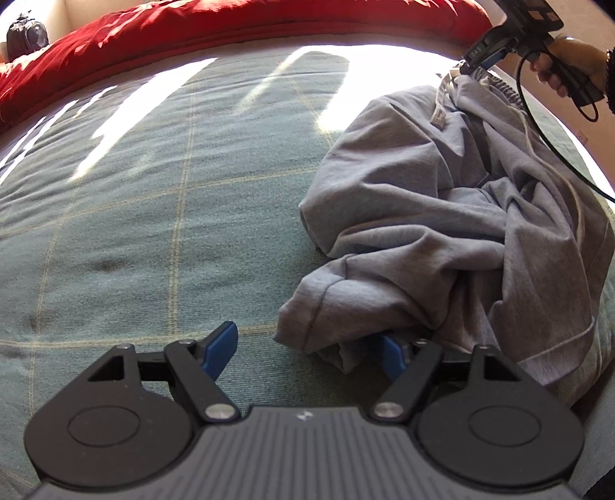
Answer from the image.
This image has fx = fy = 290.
### Check: the spot at 93,422 nearer than 2.7 centimeters to camera?
nope

### Which would the camera see as farther away: the spot at 470,74 or the spot at 463,294?
the spot at 470,74

### Ranking the spot at 314,353 and the spot at 193,391 by distance from the camera, which comes out farther?
the spot at 314,353

